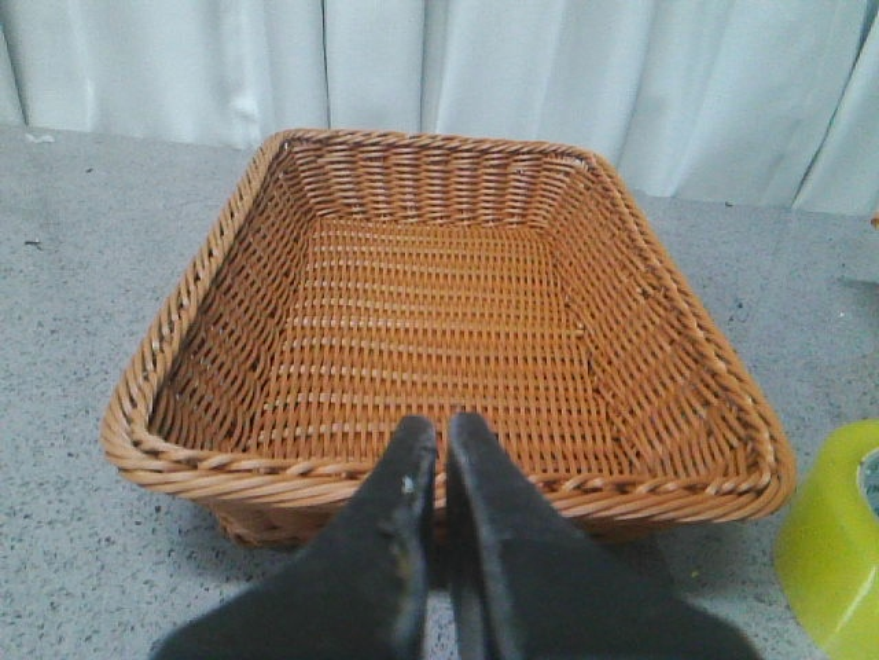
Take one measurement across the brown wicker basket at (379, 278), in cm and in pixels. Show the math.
Actual span ≈ 24.2 cm
Opposite edges: (143, 340), (716, 327)
Span in the image = sqrt((716 - 143)^2 + (340 - 327)^2) = 573 px
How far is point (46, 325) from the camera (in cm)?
37.2
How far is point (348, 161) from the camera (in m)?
0.48
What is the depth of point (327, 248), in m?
0.45
